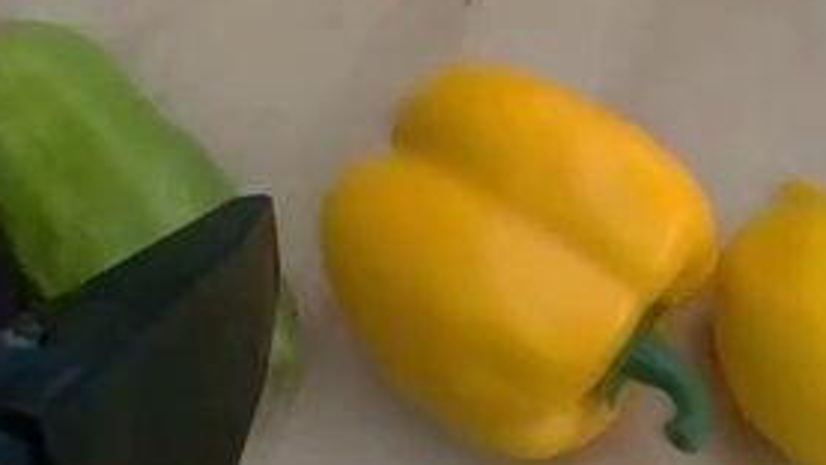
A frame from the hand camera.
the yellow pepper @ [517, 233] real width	8.2cm.
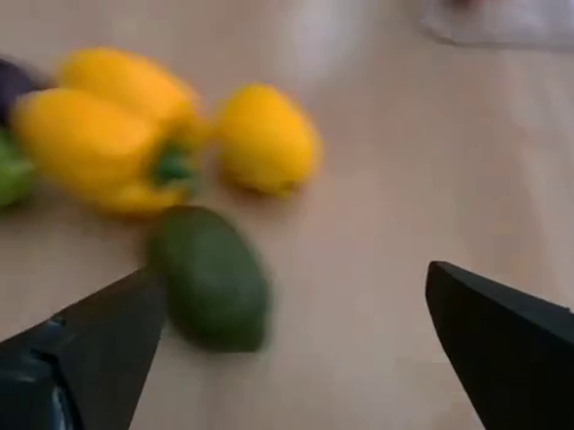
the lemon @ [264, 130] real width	5.8cm.
